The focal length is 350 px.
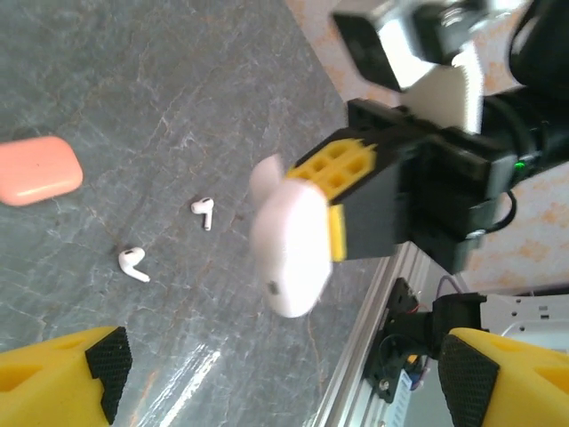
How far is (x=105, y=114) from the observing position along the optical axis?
0.32 metres

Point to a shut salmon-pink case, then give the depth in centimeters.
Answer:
[36,170], 24.9 centimeters

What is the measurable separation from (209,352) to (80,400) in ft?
0.90

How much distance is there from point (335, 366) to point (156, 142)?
343 mm

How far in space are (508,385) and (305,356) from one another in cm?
37.3

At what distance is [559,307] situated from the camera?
38.2 cm

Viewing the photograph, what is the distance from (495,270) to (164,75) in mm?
750

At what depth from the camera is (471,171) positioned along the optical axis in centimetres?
15.7

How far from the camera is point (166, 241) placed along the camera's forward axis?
327 millimetres

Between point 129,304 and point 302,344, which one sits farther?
point 302,344

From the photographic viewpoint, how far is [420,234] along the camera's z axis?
19.3cm

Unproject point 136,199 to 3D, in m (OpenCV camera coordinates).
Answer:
(-0.131, -0.013, 0.317)

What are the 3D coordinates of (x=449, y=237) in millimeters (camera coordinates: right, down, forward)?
(83, 12, 171)

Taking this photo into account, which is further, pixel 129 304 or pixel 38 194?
pixel 129 304

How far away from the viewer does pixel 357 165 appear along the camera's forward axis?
6.93 inches

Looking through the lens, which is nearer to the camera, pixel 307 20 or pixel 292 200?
pixel 292 200

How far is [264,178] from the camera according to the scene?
0.475ft

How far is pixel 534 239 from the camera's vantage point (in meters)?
0.67
